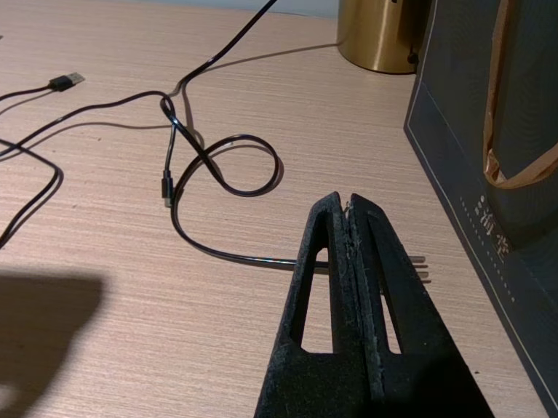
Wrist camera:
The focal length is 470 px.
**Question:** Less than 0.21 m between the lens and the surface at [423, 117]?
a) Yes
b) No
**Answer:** b

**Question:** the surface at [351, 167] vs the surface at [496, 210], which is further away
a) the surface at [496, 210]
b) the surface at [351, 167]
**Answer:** b

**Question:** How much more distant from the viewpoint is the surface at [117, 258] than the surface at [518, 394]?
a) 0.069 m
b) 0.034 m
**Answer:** a

